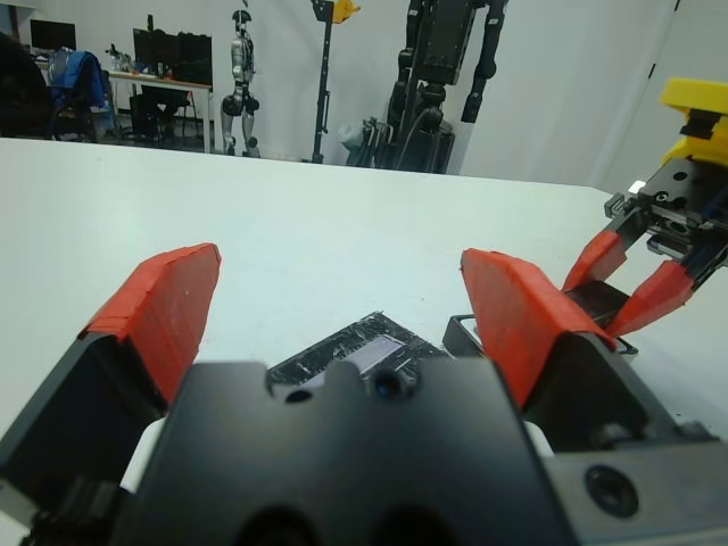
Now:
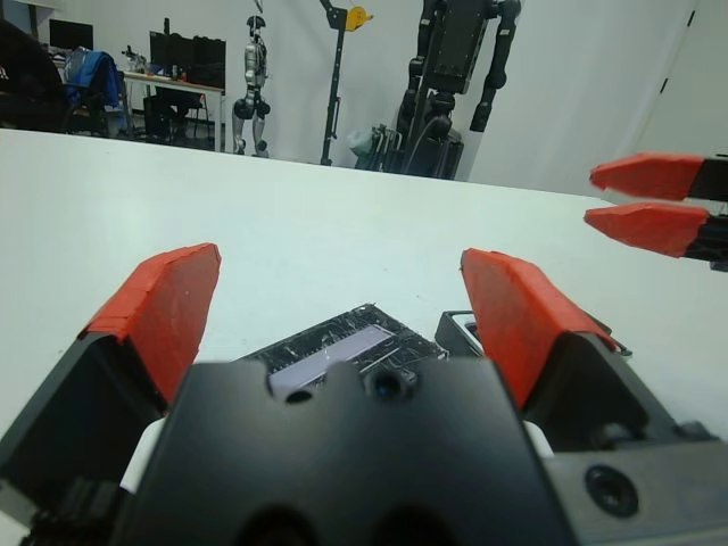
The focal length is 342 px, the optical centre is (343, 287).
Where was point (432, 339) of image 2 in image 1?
[442, 346]
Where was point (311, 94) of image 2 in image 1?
[299, 89]
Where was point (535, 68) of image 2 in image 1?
[524, 57]
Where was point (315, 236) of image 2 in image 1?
[315, 239]
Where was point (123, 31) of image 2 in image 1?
[106, 29]
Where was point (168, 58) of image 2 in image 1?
[153, 56]
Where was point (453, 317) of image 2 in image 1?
[461, 322]
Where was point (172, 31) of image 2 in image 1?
[155, 27]
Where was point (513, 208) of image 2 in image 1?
[509, 202]
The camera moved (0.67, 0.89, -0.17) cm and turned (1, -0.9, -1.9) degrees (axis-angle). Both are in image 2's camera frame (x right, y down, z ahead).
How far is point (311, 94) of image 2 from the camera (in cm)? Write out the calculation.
Match in image 1: (299, 89)
Lens distortion: small
Without the rotation = (299, 89) rotated by (-1, 0.9, 1.9) degrees = (311, 96)
Shift in y = 96 - 94 = 2 px, too small to triangulate
Estimated depth ≈ 247.4 cm
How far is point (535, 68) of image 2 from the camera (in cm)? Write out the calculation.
Match in image 1: (524, 57)
Lens distortion: small
Without the rotation = (524, 57) rotated by (-1, 0.9, 1.9) degrees = (536, 70)
Shift in y = 70 - 68 = 2 px, too small to triangulate
Estimated depth ≈ 230.1 cm
